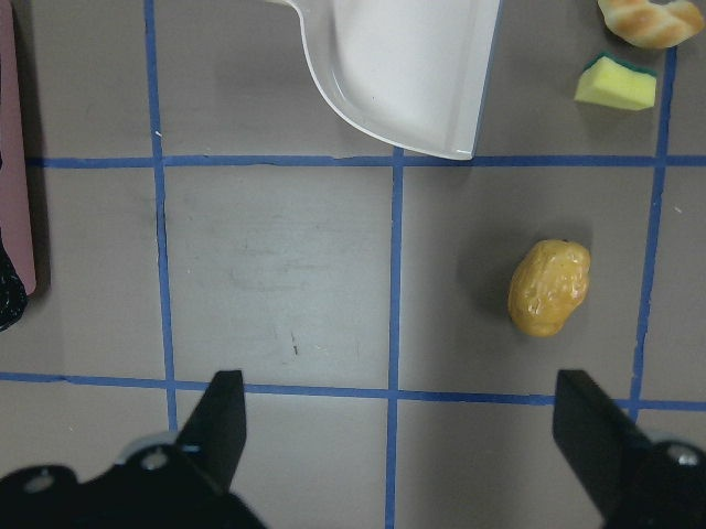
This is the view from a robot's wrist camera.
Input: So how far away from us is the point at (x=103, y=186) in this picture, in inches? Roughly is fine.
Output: approximately 21 inches
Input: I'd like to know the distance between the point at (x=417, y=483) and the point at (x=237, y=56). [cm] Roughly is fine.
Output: approximately 47 centimeters
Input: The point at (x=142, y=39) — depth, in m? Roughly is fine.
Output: approximately 0.51 meters
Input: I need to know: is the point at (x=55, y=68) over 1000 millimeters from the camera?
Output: no
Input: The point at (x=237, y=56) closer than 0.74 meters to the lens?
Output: yes
